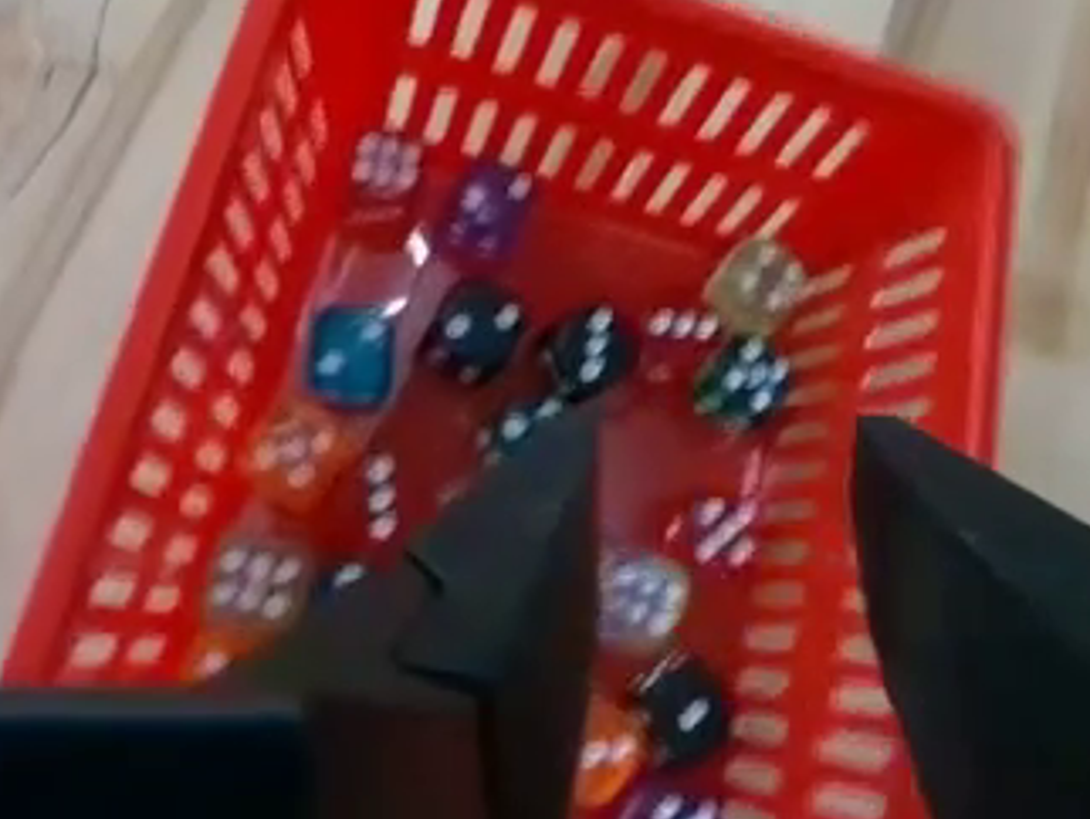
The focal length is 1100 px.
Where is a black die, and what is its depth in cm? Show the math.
Pixel: (472, 336)
Endpoints: (454, 376), (499, 285)
Span in pixels = √((499 − 454)² + (376 − 285)²) = 102 px
Actual span ≈ 1.7 cm
Distance from the camera = focal length × actual span / span in pixels = 1100 × 1.7 / 102 = 18.3 cm
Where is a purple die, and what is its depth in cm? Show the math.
Pixel: (482, 231)
Endpoints: (469, 259), (506, 168)
Span in pixels = √((506 − 469)² + (259 − 168)²) = 98 px
Actual span ≈ 1.7 cm
Distance from the camera = focal length × actual span / span in pixels = 1100 × 1.7 / 98 = 19.1 cm
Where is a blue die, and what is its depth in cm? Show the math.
Pixel: (353, 333)
Endpoints: (352, 309), (352, 407)
Span in pixels = 407 − 309 = 98 px
Actual span ≈ 1.6 cm
Distance from the camera = focal length × actual span / span in pixels = 1100 × 1.6 / 98 = 18.0 cm
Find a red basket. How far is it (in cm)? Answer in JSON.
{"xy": [705, 130], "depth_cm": 18.3}
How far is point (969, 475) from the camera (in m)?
0.09
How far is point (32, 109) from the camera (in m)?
0.19
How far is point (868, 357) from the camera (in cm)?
18.3
